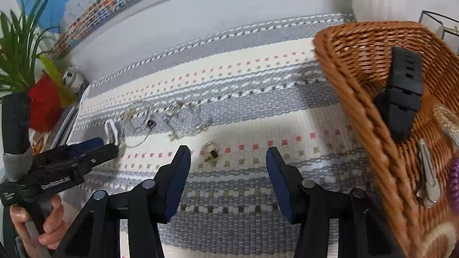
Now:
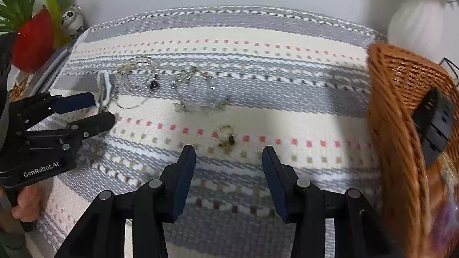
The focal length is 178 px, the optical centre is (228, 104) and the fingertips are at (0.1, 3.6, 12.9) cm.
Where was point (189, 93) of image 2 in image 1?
[179, 123]
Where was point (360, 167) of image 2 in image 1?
[342, 152]
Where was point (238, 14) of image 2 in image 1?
[210, 43]
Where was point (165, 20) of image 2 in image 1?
[151, 65]
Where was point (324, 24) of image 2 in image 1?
[289, 27]
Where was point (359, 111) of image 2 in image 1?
[333, 98]
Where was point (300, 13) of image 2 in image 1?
[265, 24]
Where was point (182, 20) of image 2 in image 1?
[165, 62]
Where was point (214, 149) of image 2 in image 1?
[202, 164]
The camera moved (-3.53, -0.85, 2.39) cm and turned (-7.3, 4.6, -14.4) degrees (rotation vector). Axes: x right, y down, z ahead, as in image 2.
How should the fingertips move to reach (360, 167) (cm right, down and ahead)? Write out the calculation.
In image 1: (342, 152)
Lens distortion: too large to triangulate
Depth by eye ≈ 11.0 cm
Right of the camera ≈ 10.9 cm
Down from the camera ≈ 5.3 cm
Offset = (right, down, depth) - fingertips = (10.9, 5.3, 11.0) - (0.1, 3.6, 12.9) = (10.8, 1.7, -1.9) cm
If I closed now, would that point be between the fingertips? no
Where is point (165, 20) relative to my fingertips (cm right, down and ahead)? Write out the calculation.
In image 1: (151, 65)
Lens distortion: too large to triangulate
Depth by eye ≈ 25.0 cm
Right of the camera ≈ -10.2 cm
Down from the camera ≈ -13.6 cm
Offset = (right, down, depth) - fingertips = (-10.2, -13.6, 25.0) - (0.1, 3.6, 12.9) = (-10.3, -17.2, 12.1) cm
If I closed now, would that point be between the fingertips? no
